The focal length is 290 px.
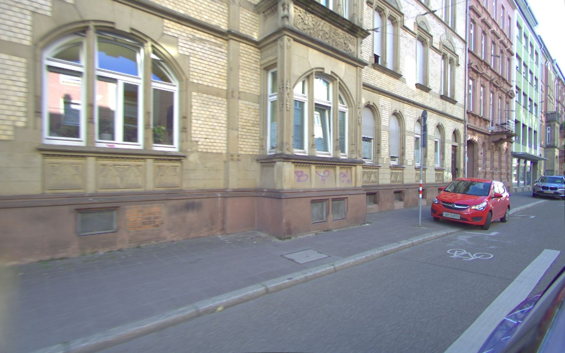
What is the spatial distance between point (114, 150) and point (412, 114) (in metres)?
12.0

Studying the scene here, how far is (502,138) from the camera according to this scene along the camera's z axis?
70.7 feet

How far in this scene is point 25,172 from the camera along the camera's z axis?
4.61 meters

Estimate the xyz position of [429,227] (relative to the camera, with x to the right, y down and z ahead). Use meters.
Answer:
(4.30, 1.49, 8.32)

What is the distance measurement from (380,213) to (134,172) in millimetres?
8187

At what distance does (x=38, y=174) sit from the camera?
470 centimetres

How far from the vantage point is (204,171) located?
6551 millimetres

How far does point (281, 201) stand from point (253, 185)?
3.61 ft

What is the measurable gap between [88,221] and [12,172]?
136 cm

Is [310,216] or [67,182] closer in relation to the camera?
[67,182]

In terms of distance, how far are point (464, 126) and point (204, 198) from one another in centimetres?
1688

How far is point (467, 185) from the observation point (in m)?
10.5

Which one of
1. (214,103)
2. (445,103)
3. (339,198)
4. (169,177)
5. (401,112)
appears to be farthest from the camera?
(445,103)

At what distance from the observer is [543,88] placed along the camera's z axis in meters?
34.2

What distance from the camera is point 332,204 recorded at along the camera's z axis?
25.1 feet

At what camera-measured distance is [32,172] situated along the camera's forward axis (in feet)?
15.2

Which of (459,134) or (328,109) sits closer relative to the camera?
(328,109)

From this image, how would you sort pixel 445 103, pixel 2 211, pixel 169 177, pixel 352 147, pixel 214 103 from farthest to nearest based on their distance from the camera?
1. pixel 445 103
2. pixel 352 147
3. pixel 214 103
4. pixel 169 177
5. pixel 2 211

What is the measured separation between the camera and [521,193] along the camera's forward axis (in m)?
22.2

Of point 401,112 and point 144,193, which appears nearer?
point 144,193

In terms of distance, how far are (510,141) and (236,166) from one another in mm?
26532

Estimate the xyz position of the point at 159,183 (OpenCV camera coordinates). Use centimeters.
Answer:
(-244, 20, 597)

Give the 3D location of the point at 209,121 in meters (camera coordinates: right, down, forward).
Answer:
(-1.57, -1.14, 6.63)
